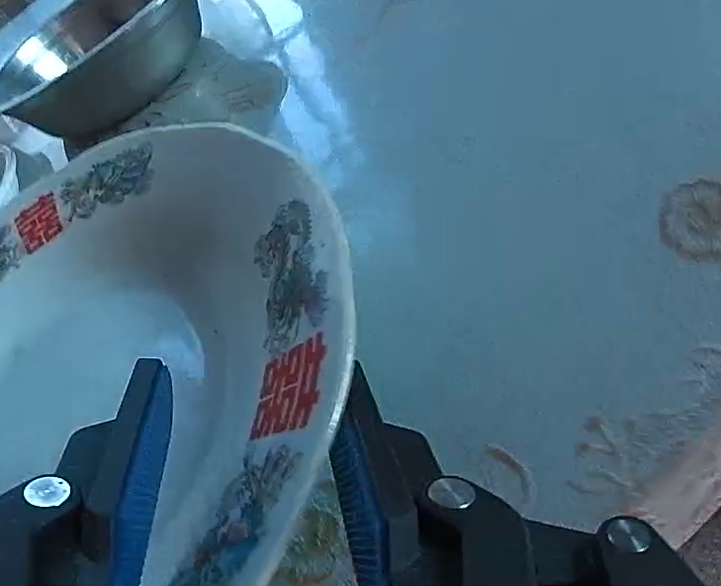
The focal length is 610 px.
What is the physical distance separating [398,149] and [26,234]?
0.142 meters

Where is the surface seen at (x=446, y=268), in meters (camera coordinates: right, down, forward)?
(0.024, -0.006, 0.167)

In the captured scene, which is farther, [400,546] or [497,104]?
[497,104]

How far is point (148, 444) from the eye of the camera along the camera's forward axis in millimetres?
95

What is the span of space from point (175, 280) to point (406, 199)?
7.7 cm

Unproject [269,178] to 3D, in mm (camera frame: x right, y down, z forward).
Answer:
(-24, -30, 156)

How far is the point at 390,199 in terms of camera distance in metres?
0.192

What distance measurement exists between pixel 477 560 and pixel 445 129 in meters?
0.158

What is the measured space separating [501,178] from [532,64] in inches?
2.24

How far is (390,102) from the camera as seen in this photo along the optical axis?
0.732 ft

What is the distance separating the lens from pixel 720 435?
11.2 centimetres

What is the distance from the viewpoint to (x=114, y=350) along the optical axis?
0.183 meters

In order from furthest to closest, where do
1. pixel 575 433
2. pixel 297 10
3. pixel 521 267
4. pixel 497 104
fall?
pixel 297 10 > pixel 497 104 > pixel 521 267 > pixel 575 433

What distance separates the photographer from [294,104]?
0.818 ft

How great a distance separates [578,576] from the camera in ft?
0.249

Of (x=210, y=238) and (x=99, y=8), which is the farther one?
(x=99, y=8)

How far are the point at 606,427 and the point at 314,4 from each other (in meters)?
0.272

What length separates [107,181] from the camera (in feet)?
0.647

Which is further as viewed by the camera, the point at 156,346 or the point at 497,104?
the point at 497,104

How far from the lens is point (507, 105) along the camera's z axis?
7.73 inches

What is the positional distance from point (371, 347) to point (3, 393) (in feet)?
0.438

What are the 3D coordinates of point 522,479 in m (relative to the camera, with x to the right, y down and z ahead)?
(0.036, 0.040, 0.125)

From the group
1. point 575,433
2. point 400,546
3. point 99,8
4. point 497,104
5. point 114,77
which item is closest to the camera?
point 400,546
